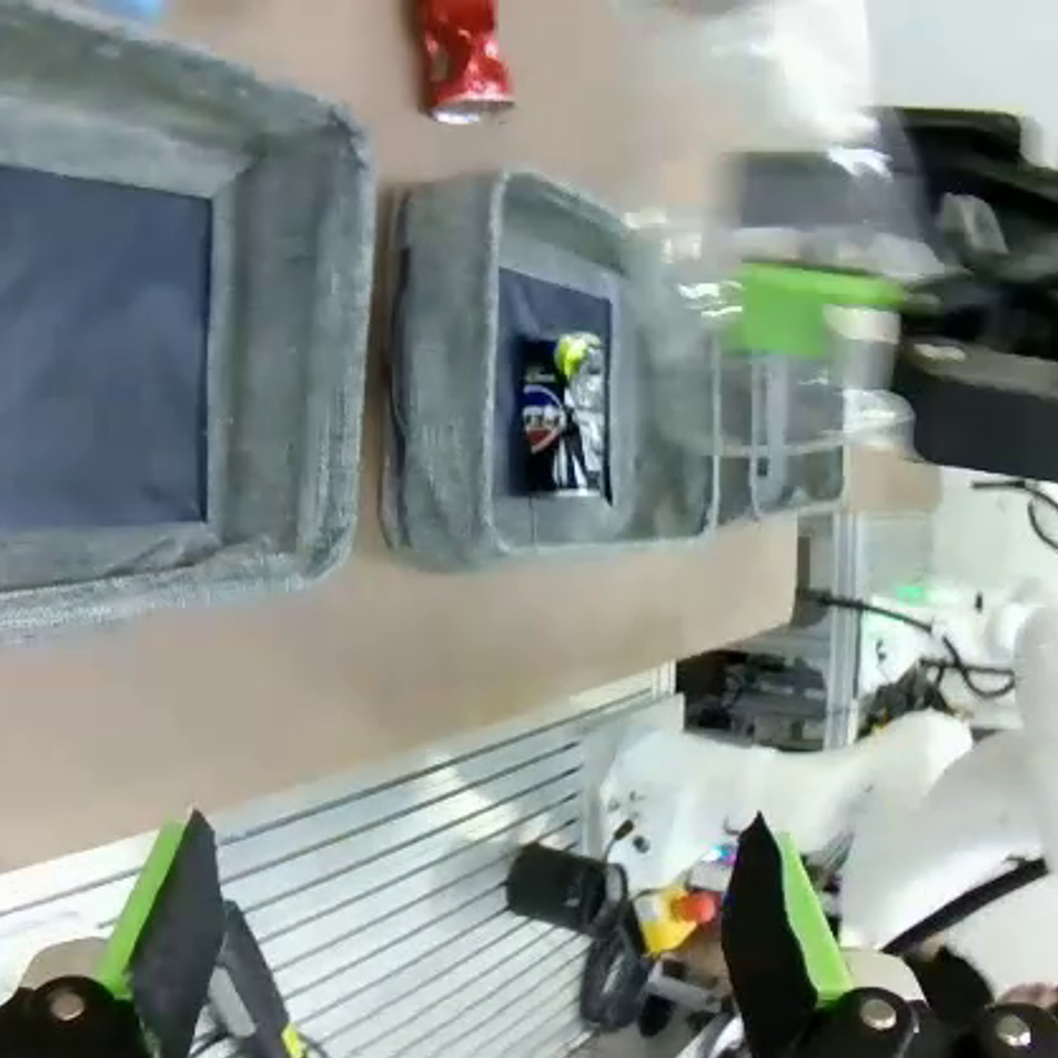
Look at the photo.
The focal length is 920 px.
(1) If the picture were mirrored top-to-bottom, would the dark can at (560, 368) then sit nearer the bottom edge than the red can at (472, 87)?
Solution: no
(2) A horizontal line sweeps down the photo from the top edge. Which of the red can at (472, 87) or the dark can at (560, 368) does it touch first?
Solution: the red can
